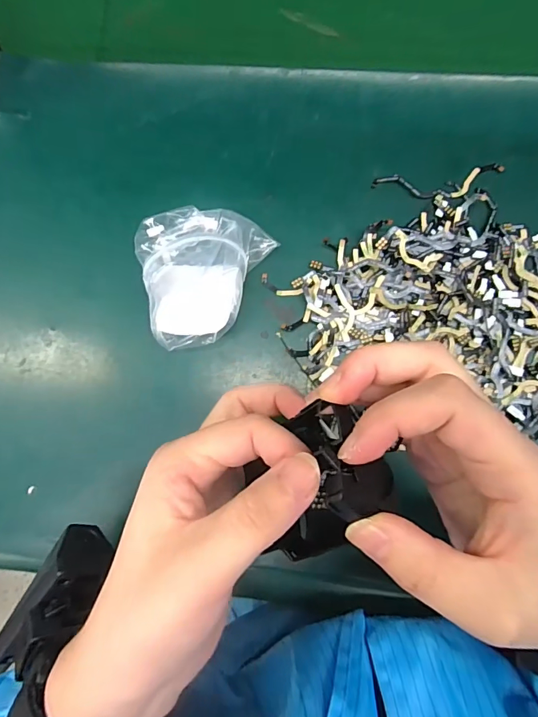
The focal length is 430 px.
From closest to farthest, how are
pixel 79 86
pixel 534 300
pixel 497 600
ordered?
pixel 497 600 < pixel 534 300 < pixel 79 86

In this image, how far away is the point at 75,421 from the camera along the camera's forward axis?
290mm

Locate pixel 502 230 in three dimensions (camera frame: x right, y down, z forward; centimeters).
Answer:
(15.6, -8.6, 29.1)

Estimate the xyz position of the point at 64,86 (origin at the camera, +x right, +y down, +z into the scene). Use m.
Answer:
(-0.152, -0.202, 0.315)

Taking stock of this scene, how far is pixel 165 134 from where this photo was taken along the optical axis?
1.015ft

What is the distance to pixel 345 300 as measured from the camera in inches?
11.10

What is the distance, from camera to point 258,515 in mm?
147

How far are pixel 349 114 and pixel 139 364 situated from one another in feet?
0.749

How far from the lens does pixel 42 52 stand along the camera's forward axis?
31.8 cm

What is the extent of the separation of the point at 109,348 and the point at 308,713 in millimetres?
230

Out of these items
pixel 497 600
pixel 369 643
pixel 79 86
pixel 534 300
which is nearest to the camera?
pixel 497 600

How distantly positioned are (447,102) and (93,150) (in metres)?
0.255

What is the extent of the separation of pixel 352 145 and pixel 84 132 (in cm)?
19.5

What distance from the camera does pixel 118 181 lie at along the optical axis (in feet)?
1.018

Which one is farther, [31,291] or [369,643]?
[31,291]

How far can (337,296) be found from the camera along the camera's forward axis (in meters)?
0.283

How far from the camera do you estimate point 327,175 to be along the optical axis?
0.984ft

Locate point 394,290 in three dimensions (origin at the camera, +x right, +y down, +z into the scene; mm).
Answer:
(81, -45, 283)

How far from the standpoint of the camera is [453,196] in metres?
0.296

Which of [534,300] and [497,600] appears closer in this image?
[497,600]

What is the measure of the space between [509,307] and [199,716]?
305 millimetres

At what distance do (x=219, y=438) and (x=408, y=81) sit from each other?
287 millimetres
